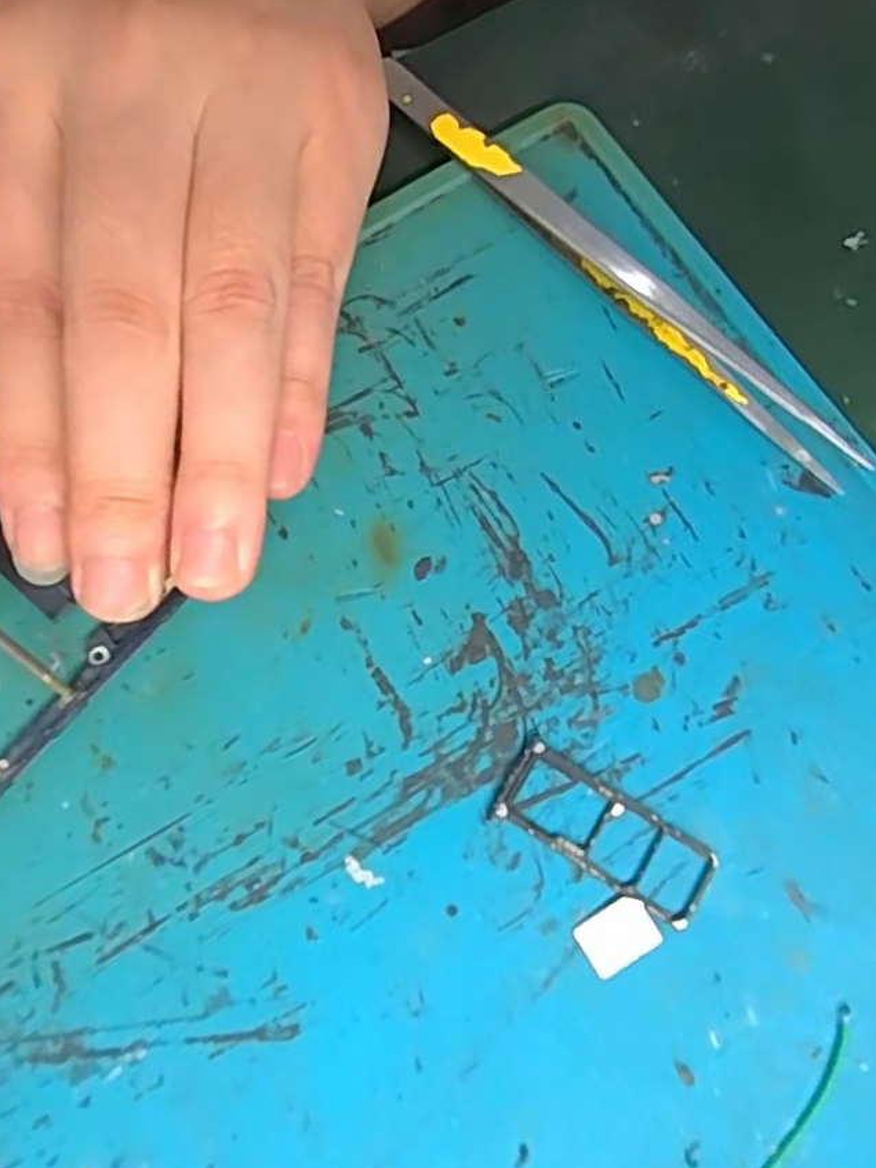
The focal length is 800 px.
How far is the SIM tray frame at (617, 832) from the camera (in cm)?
14.1
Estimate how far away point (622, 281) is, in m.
0.16
